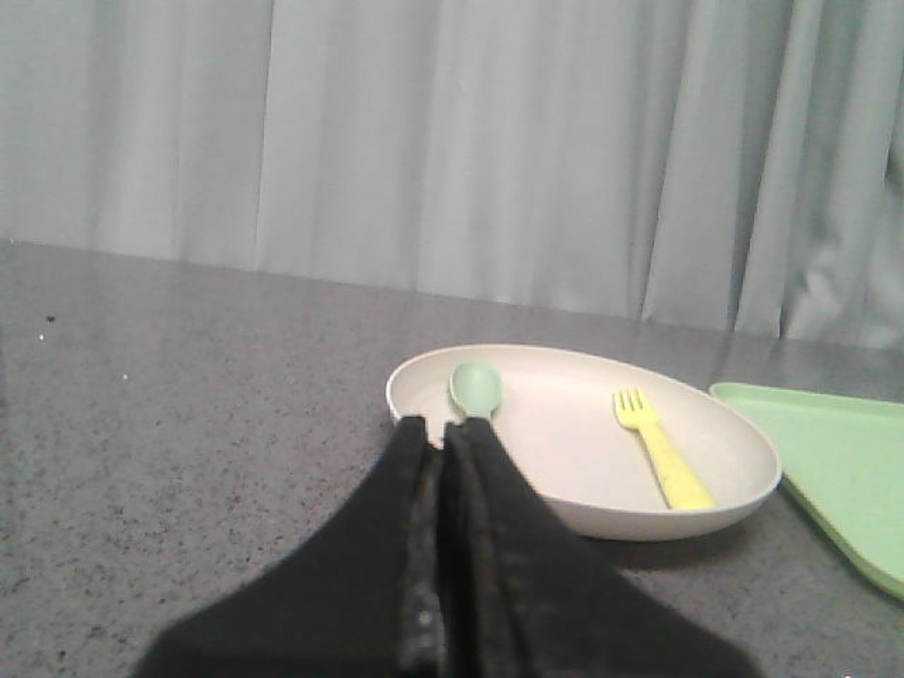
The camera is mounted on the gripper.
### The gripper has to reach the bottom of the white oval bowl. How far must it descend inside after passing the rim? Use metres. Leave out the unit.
0.027

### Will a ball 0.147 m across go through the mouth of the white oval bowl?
yep

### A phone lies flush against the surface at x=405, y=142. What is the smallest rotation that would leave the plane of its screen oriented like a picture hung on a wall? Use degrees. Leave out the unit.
1

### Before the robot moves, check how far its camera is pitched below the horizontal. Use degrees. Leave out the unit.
17

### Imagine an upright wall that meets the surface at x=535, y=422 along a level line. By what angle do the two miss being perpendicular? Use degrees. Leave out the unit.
4

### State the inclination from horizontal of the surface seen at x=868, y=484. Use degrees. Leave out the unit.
1

